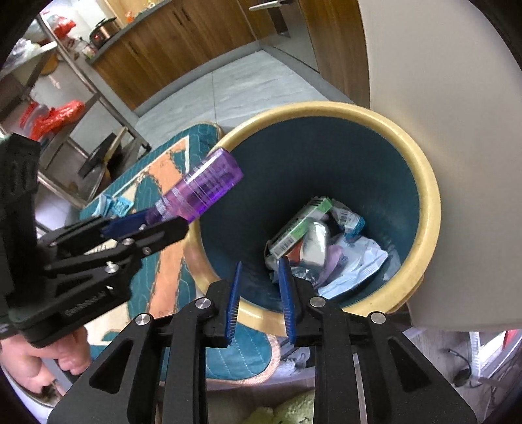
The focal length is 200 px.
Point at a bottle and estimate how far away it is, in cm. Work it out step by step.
Pixel: (204, 192)
Endpoints: (180, 179), (207, 209)
Size in the image = sqrt((207 - 180)^2 + (209 - 179)^2) = 40 px
True size ≈ 3.0 cm
Distance = focal length * true size / size in the image = 200 * 3.0 / 40 = 15.0 cm
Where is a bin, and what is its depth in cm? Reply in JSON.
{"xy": [431, 209], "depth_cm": 11.8}
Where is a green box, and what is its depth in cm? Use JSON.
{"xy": [300, 225], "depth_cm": 31.7}
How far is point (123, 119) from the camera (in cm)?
72.6
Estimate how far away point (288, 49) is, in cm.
66.6
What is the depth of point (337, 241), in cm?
36.0
